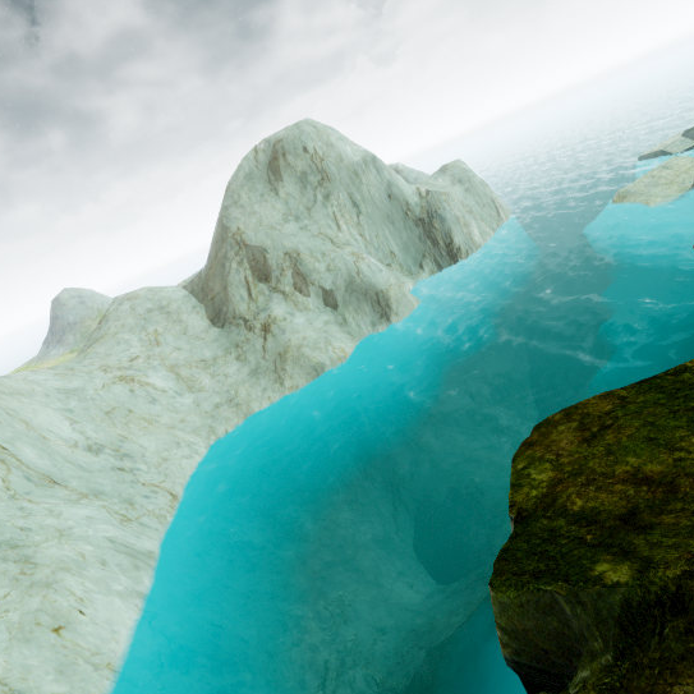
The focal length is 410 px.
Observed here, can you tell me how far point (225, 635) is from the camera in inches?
527

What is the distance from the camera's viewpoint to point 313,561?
56.9ft

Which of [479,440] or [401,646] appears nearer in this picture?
[401,646]

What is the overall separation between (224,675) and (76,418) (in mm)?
11743

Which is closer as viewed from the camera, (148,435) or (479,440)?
(148,435)

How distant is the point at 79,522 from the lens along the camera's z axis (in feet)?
44.0

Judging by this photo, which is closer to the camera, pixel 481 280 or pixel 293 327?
pixel 293 327

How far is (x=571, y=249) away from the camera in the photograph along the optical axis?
198 ft

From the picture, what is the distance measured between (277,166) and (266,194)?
7.43 feet

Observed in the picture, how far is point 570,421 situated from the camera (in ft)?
19.2

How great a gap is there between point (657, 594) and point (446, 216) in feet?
102

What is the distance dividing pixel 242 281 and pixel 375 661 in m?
20.6

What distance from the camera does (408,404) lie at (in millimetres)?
22718

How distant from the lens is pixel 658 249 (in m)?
24.7

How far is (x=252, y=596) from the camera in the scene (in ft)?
49.3

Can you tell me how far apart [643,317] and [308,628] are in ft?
72.7

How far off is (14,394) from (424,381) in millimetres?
19338

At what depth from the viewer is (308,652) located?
45.8 feet

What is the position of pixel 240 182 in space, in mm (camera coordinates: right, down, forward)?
(-7473, -11656, 28825)

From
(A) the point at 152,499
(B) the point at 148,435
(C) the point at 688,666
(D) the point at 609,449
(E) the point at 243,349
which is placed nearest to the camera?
(C) the point at 688,666

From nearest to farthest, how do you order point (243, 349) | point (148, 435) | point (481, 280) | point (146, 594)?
point (146, 594), point (148, 435), point (243, 349), point (481, 280)

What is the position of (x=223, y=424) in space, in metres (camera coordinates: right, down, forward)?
(-6.31, 3.94, 20.92)

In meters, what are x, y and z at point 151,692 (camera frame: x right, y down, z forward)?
(-5.21, 9.19, 11.02)
